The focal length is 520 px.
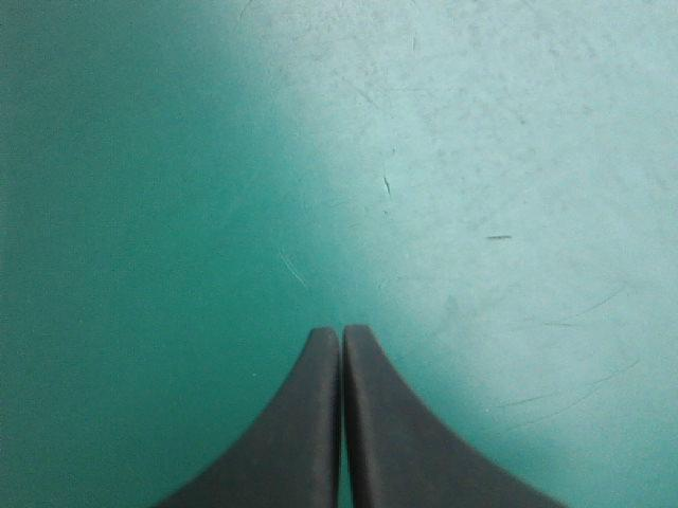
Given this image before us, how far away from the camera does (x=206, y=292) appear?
230 millimetres

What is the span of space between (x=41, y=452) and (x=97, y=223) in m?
0.102

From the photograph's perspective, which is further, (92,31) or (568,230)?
(92,31)

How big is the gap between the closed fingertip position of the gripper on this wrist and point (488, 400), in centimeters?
10.3

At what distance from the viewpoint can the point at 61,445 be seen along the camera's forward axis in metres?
0.225

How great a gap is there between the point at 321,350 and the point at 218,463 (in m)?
0.036

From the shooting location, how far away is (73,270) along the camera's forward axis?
245mm

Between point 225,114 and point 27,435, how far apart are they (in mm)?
167

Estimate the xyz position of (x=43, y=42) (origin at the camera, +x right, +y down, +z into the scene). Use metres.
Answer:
(-0.155, -0.099, 0.282)

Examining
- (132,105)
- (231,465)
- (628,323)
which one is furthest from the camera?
(132,105)

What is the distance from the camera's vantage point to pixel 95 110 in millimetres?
266

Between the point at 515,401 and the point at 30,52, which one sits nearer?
the point at 515,401

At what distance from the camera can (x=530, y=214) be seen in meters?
0.214

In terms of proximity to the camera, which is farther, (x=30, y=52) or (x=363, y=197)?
(x=30, y=52)

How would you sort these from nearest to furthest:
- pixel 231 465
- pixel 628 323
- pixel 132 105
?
pixel 231 465, pixel 628 323, pixel 132 105

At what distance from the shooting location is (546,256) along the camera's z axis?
0.684ft

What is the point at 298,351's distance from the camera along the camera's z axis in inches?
8.52

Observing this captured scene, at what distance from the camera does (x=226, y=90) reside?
25.5cm

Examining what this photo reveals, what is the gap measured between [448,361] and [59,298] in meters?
0.176

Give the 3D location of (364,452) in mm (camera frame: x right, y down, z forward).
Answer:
(4, 31, 71)

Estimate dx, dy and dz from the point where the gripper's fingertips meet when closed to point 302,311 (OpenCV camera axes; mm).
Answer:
(-15, 4, 100)

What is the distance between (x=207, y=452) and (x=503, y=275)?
0.139m

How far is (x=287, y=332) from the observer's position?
219 millimetres

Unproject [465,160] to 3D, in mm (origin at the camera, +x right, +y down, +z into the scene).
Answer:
(56, -29, 224)

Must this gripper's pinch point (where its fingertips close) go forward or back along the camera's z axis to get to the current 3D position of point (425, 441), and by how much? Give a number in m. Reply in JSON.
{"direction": "back", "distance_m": 0.048}

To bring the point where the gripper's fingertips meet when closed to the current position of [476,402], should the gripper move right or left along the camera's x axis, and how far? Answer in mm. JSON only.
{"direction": "right", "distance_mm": 52}

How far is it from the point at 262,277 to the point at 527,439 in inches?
4.77
